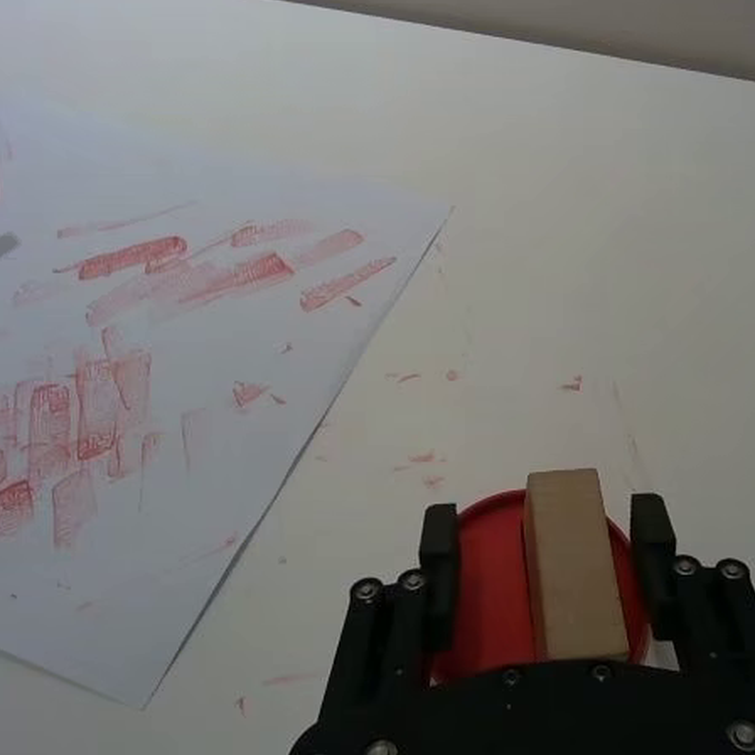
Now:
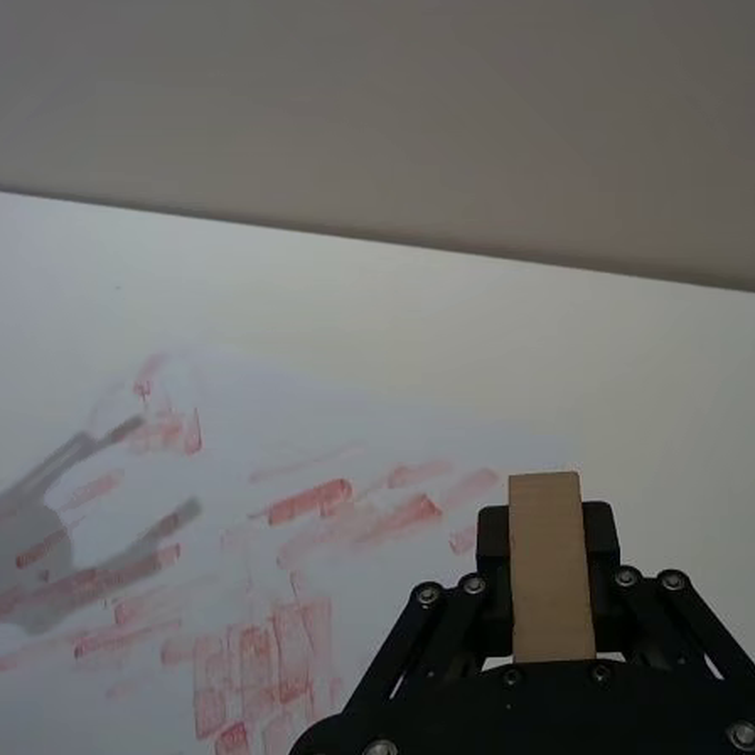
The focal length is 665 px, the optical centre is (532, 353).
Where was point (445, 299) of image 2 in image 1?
[316, 59]
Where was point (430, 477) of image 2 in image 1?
[282, 236]
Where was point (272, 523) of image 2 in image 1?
[83, 278]
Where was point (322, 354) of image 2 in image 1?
[161, 108]
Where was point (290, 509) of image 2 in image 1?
[108, 265]
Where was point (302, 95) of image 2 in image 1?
out of view
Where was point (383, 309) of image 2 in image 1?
[240, 66]
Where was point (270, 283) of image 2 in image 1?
[100, 32]
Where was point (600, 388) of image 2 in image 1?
[489, 154]
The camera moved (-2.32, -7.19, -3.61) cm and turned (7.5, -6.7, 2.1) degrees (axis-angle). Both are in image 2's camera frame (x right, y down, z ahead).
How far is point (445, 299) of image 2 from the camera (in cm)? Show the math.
Same point in image 1: (316, 59)
Lens distortion: small
Corrected for the turn = (316, 59) rotated by (-7.5, 6.7, -2.1) degrees = (399, 171)
Parallax in y = 171 - 299 = -128 px
Pixels from centre = 171 - 353 = -182 px
Depth = (focal length · move down - pixels from centre · move ahead) / parallax = (665 · (-7.19) - (-182) · (-3.61)) / (-128) = (-4781.35 - 657.02) / (-128) = -5438.37 / (-128) = 42.5 cm
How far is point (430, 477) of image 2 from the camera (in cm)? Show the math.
Same point in image 1: (282, 236)
Lens distortion: small
Corrected for the turn = (282, 236) rotated by (-7.5, 6.7, -2.1) degrees = (368, 334)
Parallax in y = 334 - 477 = -143 px
Pixels from centre = 334 - 353 = -19 px
Depth = (focal length · move down - pixels from centre · move ahead) / parallax = (665 · (-7.19) - (-19) · (-3.61)) / (-143) = (-4781.35 - 68.59) / (-143) = -4849.94 / (-143) = 33.9 cm
